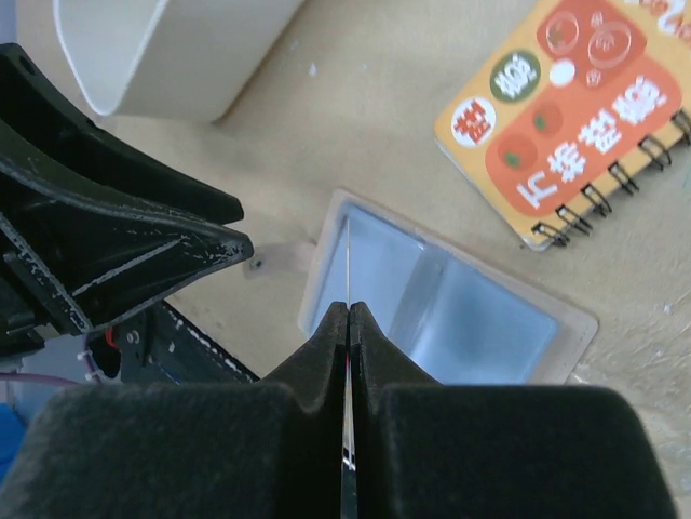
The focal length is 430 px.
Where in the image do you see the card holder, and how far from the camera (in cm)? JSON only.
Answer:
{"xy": [481, 314], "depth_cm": 21.7}

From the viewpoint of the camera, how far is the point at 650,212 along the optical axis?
0.171 metres

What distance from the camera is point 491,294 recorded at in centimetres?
21.1

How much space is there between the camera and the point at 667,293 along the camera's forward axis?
0.172 m

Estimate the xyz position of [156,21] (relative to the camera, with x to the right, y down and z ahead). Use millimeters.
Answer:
(-99, -123, 210)

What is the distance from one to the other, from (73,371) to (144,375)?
212mm

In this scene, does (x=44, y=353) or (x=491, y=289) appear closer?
(x=491, y=289)

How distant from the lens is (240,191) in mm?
316

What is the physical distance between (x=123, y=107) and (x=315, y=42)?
0.121 meters

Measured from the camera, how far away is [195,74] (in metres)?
0.253

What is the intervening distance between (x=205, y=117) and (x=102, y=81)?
0.212 feet

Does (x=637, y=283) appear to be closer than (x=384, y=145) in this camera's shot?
Yes

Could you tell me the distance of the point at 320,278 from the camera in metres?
0.283

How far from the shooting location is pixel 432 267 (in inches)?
9.02

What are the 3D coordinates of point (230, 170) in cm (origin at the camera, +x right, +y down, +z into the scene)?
(-9.2, -7.1, 31.8)

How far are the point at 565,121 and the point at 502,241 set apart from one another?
6.1cm

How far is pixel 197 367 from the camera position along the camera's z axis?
1.263ft

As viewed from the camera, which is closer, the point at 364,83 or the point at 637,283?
the point at 637,283
